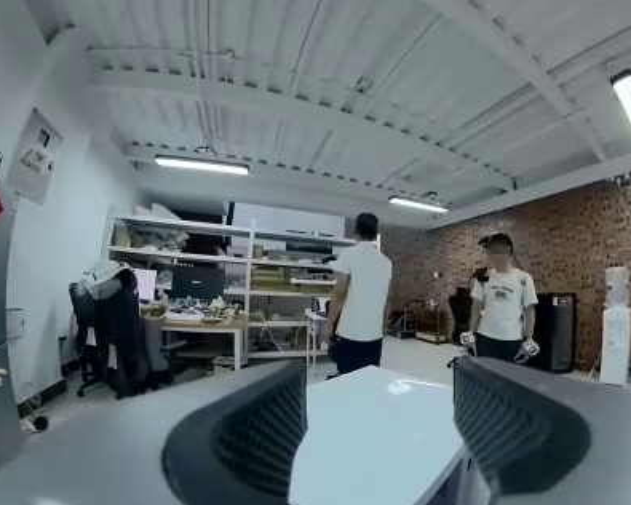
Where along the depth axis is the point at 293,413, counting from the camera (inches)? 3.1 inches
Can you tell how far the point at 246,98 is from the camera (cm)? 231.0 centimetres
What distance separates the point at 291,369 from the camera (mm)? 83 millimetres
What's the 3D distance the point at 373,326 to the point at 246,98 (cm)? 250.8 centimetres
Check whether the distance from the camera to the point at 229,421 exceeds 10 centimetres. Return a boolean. False
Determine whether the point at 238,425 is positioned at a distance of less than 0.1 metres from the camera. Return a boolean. True
